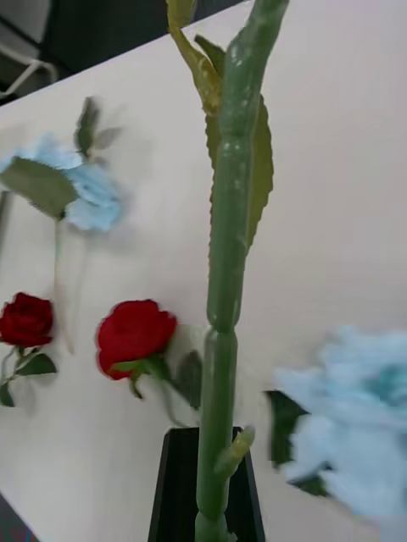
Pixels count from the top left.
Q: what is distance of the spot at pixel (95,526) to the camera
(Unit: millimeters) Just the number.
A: 396
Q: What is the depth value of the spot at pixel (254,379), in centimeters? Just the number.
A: 30.6
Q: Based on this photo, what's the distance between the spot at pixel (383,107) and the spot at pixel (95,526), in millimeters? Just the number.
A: 539
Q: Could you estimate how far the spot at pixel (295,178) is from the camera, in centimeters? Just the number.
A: 31.3
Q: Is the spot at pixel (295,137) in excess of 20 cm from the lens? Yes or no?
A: Yes.
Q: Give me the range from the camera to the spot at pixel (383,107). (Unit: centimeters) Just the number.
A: 27.6
